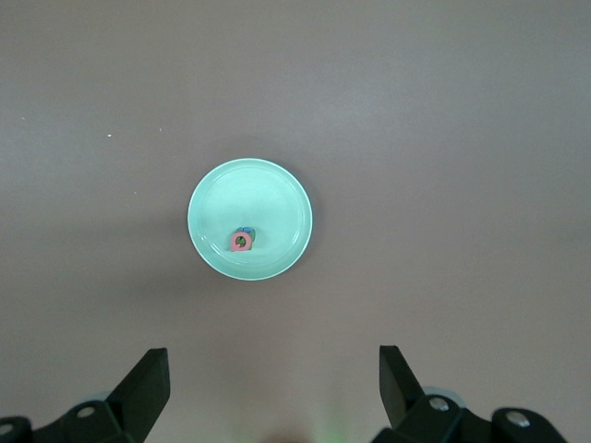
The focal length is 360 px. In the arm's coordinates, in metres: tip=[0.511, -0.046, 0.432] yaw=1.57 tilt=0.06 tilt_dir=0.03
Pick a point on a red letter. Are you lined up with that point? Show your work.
Red letter: pixel (243, 241)
Spot straight below the gripper: (287, 214)
Gap right in the picture ≈ -0.072 m
Gap up in the picture ≈ -0.039 m
Picture right, in the arm's axes = (cos(yaw), sin(yaw)) = (cos(1.57), sin(1.57)) = (0.001, 1.000)
Picture up, in the arm's axes = (-sin(yaw), cos(yaw)) = (-1.000, 0.001)
Move = gap right × picture right + gap up × picture up = -0.072 × (0.001, 1.000) + (-0.039) × (-1.000, 0.001) = (0.039, -0.072) m
Target = tip + move = (0.511, -0.046) + (0.039, -0.072) = (0.550, -0.118) m
Distance to move = √(0.039² + (-0.072)²) = 0.082 m
Lined up (within 0.02 m)? 0.082 ≥ 0.02, so no
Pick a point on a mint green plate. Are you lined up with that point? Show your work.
Mint green plate: pixel (259, 190)
Spot straight below the gripper: (287, 214)
Gap right in the picture ≈ -0.046 m
Gap up in the picture ≈ 0.040 m
Picture right, in the arm's axes = (cos(yaw), sin(yaw)) = (cos(1.57), sin(1.57)) = (0.001, 1.000)
Picture up, in the arm's axes = (-sin(yaw), cos(yaw)) = (-1.000, 0.001)
Move = gap right × picture right + gap up × picture up = -0.046 × (0.001, 1.000) + 0.040 × (-1.000, 0.001) = (-0.040, -0.046) m
Target = tip + move = (0.511, -0.046) + (-0.040, -0.046) = (0.471, -0.092) m
Distance to move = √((-0.040)² + (-0.046)²) = 0.061 m
Lined up (within 0.02 m)? 0.061 ≥ 0.02, so no
